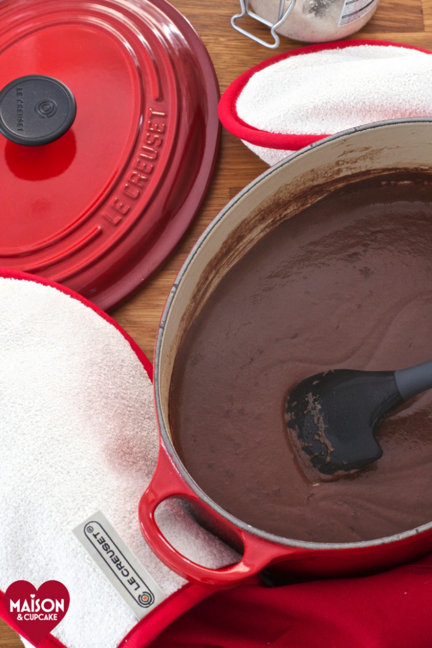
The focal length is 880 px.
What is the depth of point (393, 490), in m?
0.609
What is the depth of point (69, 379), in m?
0.669
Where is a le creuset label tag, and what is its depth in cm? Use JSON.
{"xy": [120, 565], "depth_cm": 60.8}
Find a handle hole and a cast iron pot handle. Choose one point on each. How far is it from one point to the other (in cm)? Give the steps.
Handle hole: at (192, 534), depth ≈ 61.5 cm
Cast iron pot handle: at (181, 563), depth ≈ 53.6 cm
Offset in the image plane ≈ 0.5 cm
Depth offset = 61.5 - 53.6 = 7.9 cm
Total distance = √(offset in the image plane² + depth offset²) = √(0.5² + 7.9²) = 7.9 cm
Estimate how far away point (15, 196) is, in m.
0.723
